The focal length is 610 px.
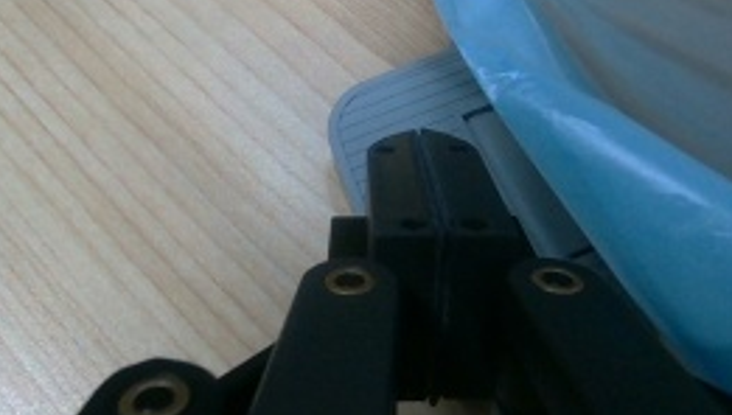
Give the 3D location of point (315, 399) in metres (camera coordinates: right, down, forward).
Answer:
(-0.004, 0.017, 0.054)

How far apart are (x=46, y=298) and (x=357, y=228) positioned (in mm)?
66

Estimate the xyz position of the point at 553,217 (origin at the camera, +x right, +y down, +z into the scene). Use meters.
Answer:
(0.030, 0.001, 0.097)

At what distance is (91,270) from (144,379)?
67 mm

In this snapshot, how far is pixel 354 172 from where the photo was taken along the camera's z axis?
0.108 metres

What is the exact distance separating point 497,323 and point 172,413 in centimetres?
4.1

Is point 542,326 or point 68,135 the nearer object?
point 542,326

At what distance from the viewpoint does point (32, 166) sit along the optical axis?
127 mm

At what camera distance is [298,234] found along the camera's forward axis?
124 mm

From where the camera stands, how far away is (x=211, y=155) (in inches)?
5.17

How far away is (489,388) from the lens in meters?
0.080

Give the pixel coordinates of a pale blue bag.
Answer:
(657,105)

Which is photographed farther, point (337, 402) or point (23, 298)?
point (23, 298)

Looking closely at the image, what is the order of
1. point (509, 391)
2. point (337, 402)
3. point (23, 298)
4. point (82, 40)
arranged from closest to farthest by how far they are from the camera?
point (337, 402), point (509, 391), point (23, 298), point (82, 40)

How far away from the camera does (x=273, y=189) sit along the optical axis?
0.129 m

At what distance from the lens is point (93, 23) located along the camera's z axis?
0.478 feet

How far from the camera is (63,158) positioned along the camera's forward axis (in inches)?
5.06
